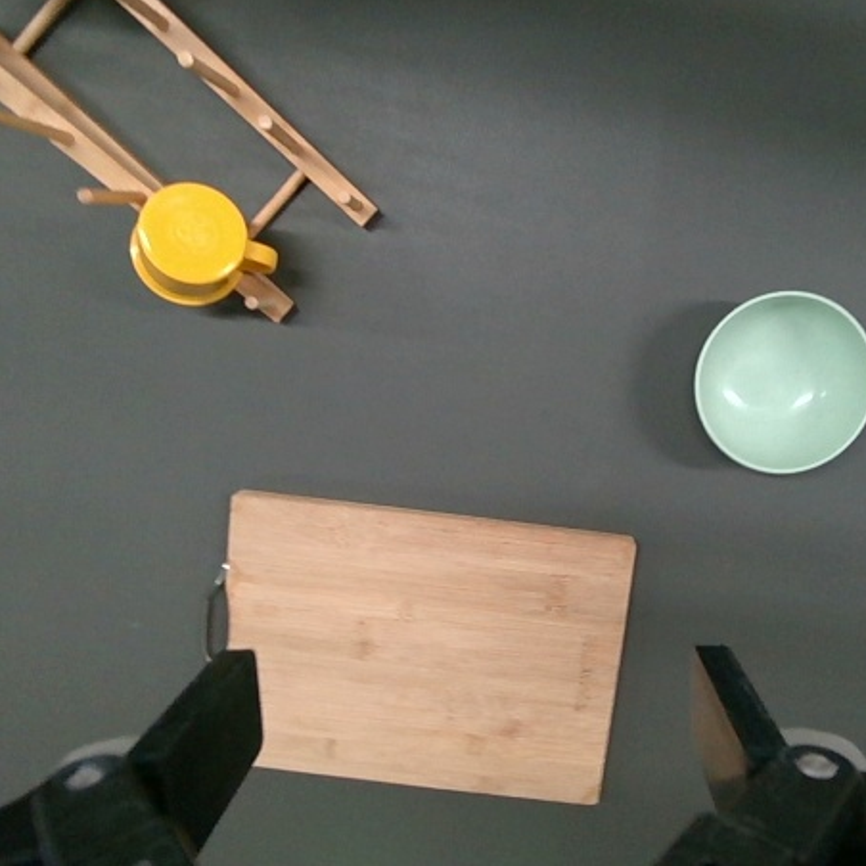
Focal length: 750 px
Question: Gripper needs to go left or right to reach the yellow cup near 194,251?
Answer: left

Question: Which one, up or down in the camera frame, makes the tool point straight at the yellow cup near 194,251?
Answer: up

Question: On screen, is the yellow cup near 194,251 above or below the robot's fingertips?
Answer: above

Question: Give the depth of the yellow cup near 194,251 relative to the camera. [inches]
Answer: about 18.9 in

